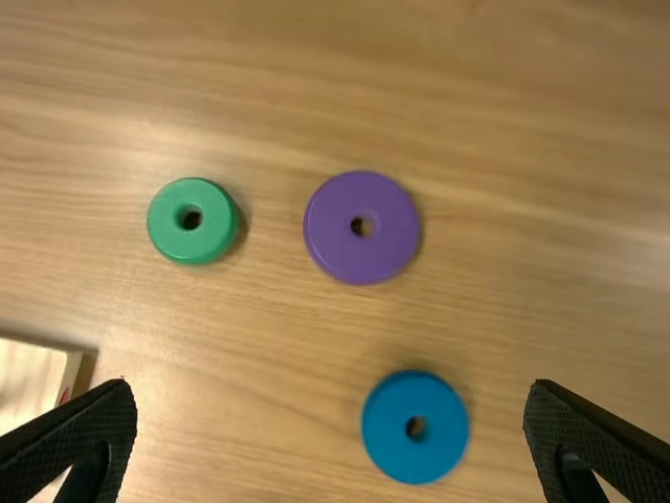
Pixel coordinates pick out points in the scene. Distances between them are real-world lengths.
The spot at pixel (31, 83) and the spot at pixel (61, 313) sit about 16.9 centimeters from each other.
The spot at pixel (31, 83) is at a depth of 28.9 centimeters.
The range from the camera to the spot at pixel (362, 77) is 30.4 centimeters.
The z-distance from the camera to the spot at pixel (522, 105) is 30.7 centimeters.
Judging by eye, the spot at pixel (60, 316) is 26.4 centimeters from the camera.
From where the picture was taken, the spot at pixel (85, 260) is about 27.1 centimeters away.
